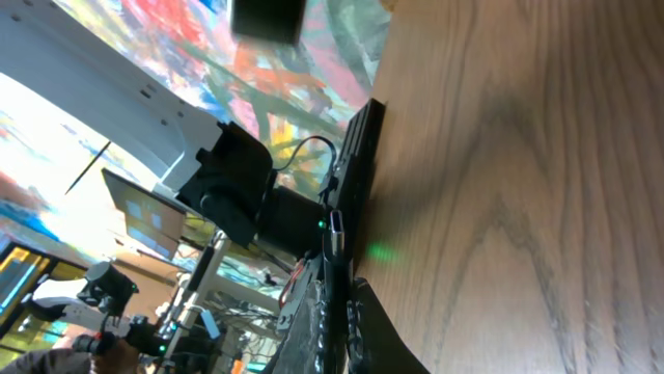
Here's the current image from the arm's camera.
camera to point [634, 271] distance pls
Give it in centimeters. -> 12.2cm
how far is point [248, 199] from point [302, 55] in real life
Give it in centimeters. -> 69.3cm
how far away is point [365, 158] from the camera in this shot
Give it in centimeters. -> 39.8cm
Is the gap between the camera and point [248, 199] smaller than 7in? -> No
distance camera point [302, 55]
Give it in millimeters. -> 904mm
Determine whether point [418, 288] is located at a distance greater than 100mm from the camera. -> Yes
